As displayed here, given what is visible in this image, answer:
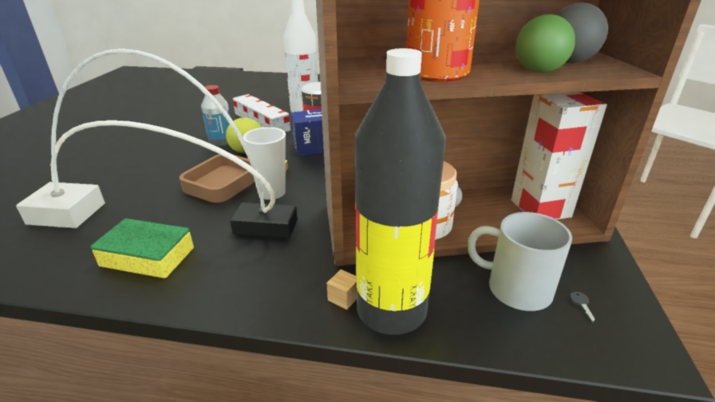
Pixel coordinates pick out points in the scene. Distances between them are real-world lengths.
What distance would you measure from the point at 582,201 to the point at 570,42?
0.950 feet

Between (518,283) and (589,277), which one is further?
(589,277)

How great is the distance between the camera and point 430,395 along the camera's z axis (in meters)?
1.36

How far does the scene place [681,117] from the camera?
210.0cm

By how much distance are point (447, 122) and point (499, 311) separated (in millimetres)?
306

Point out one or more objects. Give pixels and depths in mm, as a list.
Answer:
- sponge (143, 247): 590 mm
- mug (522, 265): 506 mm
- cube (342, 289): 529 mm
- ball (545, 43): 497 mm

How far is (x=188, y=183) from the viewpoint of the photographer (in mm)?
763

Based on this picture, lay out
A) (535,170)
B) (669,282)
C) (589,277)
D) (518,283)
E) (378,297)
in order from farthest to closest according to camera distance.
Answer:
(669,282) > (535,170) > (589,277) > (518,283) > (378,297)

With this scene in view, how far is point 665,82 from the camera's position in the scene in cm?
52.5

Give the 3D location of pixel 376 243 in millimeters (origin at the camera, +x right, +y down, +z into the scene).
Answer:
(19, 44, 442)

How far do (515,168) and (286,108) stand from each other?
639mm

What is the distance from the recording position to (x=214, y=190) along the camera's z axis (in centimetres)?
74.2

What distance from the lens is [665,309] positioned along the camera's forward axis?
1.66m

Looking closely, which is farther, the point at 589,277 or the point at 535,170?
the point at 535,170

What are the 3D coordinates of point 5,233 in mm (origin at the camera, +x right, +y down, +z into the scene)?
(-557, 51, 683)

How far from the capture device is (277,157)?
2.361ft

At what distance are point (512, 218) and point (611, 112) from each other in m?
0.23

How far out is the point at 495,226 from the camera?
667 millimetres
